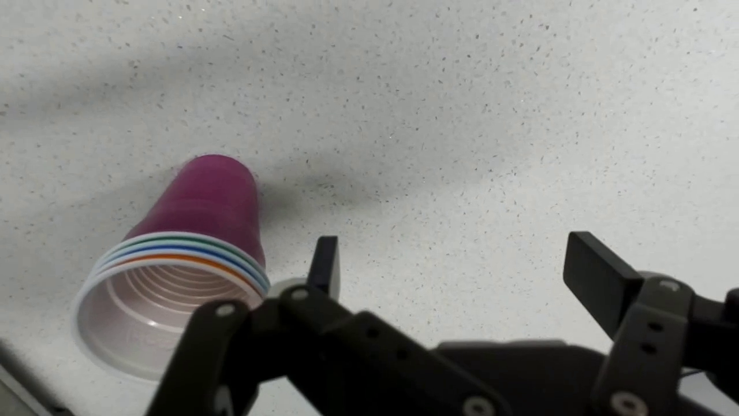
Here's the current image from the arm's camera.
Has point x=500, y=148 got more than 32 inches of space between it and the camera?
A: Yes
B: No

B

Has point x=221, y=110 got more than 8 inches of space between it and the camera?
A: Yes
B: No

A

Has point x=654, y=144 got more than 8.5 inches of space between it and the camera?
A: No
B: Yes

B

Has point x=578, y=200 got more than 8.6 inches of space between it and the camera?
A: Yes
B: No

A

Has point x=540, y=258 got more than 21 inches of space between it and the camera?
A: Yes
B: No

B

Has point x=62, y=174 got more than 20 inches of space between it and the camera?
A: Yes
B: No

B

